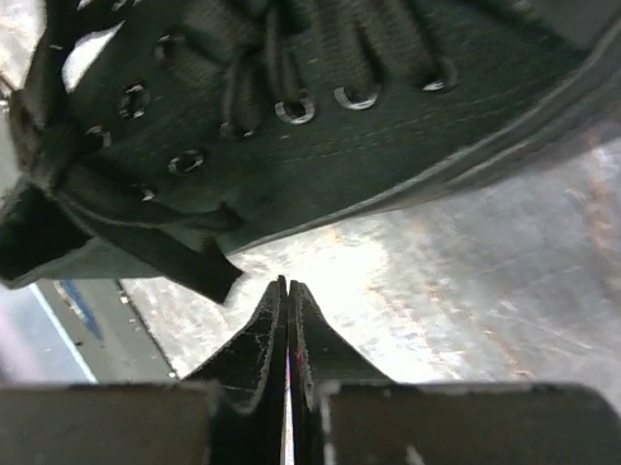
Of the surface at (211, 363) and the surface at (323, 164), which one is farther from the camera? the surface at (323, 164)
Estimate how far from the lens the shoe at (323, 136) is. 11.4 cm
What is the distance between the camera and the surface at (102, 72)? 12.3 cm
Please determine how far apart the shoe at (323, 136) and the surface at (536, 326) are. 8.4 cm
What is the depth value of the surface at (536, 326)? 14.3 cm
